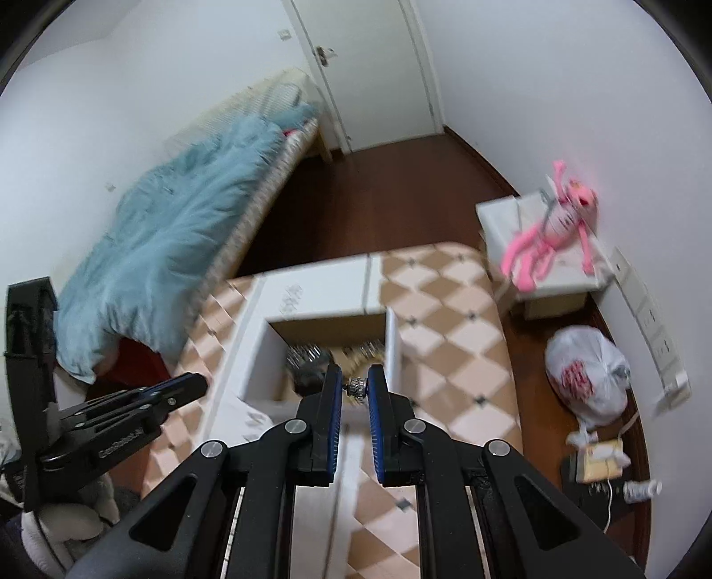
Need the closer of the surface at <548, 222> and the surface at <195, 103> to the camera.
Comparing the surface at <548, 222> with the surface at <195, 103>, the nearer to the camera is the surface at <548, 222>.
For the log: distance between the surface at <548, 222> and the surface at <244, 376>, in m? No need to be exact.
Going straight from the surface at <548, 222> to the surface at <244, 376> covers 0.86 metres.
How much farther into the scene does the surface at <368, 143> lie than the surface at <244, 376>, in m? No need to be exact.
In this image, the surface at <368, 143> is behind the surface at <244, 376> by roughly 1.84 metres.
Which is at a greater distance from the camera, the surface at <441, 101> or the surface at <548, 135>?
Between the surface at <548, 135> and the surface at <441, 101>, the one that lies farther from the camera is the surface at <441, 101>.
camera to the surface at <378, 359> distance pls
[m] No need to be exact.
The surface at <378, 359> lies at roughly 0.36 metres from the camera.
